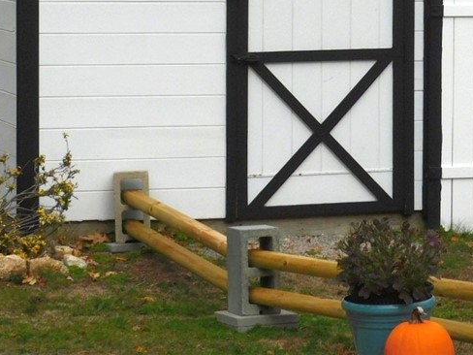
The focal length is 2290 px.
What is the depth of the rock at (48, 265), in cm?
1198.0
